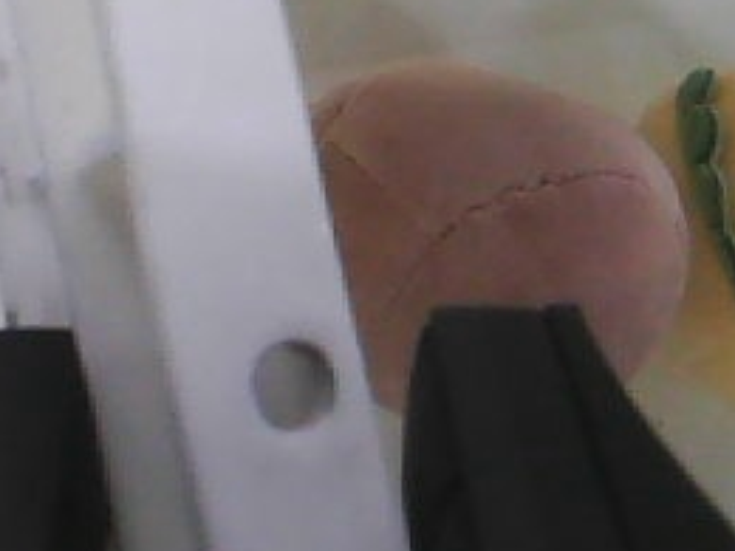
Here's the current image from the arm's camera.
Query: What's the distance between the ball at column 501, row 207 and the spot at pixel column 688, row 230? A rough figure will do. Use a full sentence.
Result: Taking depth into account, the ball at column 501, row 207 and the spot at pixel column 688, row 230 are 69 mm apart.
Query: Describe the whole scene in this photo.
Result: A rounded, pinkish-brown object with a dark, uneven seam or crack sits on a pale surface, partly hidden by a white bar with a round hole in it. Dark gripper-like parts rise from the bottom edge, and something yellow-orange with a green strip shows at the right. The picture is blurry and close up.
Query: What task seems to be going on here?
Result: Possibly reaching for an item, but it's unclear
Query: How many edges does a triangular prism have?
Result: Nine
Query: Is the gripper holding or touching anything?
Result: It's unclear; nothing is plainly gripped
